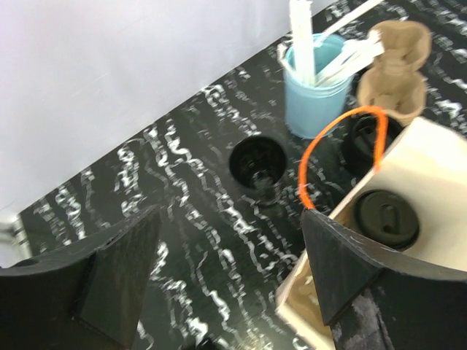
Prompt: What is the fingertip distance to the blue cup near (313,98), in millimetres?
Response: 342 mm

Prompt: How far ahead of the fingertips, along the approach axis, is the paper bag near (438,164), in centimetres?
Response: 11.1 cm

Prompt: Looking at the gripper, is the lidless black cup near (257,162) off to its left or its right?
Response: right

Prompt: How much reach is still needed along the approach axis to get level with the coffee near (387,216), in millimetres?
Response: 119 mm

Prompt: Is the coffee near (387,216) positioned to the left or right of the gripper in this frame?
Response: right

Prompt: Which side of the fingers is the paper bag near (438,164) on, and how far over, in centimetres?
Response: right 20.4 cm

